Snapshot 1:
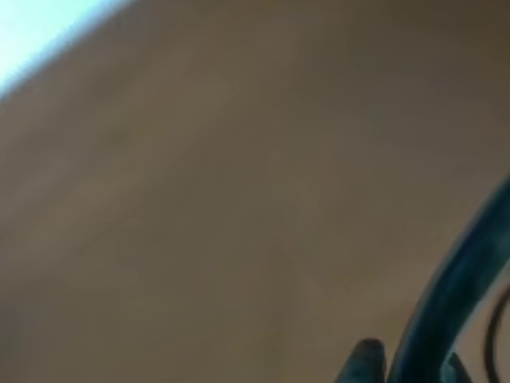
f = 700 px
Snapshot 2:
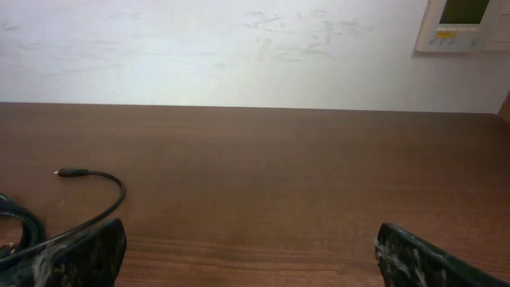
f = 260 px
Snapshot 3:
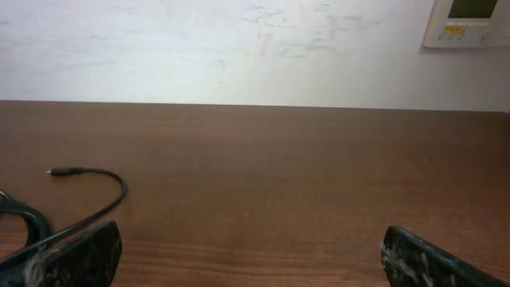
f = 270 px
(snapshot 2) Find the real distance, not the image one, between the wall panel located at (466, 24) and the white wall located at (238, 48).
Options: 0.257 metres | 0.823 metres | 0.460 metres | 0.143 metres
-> 0.460 metres
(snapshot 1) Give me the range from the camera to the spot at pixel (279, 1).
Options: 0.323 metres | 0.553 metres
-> 0.553 metres
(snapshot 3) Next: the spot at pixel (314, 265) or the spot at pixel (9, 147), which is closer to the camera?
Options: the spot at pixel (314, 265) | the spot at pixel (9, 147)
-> the spot at pixel (314, 265)
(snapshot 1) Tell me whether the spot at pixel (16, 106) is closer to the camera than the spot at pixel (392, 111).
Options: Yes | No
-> No
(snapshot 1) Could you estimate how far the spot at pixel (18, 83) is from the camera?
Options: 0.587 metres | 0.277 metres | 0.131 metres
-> 0.587 metres
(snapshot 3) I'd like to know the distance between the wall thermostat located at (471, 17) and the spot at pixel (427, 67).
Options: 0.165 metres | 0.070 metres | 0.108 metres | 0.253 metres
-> 0.108 metres
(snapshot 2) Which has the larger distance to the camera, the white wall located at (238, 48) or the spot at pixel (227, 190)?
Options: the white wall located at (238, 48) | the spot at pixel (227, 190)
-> the white wall located at (238, 48)
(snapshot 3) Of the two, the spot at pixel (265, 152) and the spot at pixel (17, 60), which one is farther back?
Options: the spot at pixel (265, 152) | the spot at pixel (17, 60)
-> the spot at pixel (17, 60)
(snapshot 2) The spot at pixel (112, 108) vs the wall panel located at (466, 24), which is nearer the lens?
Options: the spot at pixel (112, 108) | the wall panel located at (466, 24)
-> the wall panel located at (466, 24)
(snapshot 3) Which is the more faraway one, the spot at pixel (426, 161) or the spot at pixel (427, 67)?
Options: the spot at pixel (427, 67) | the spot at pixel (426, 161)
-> the spot at pixel (427, 67)
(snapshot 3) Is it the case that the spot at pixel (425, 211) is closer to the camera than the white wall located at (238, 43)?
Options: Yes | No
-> Yes
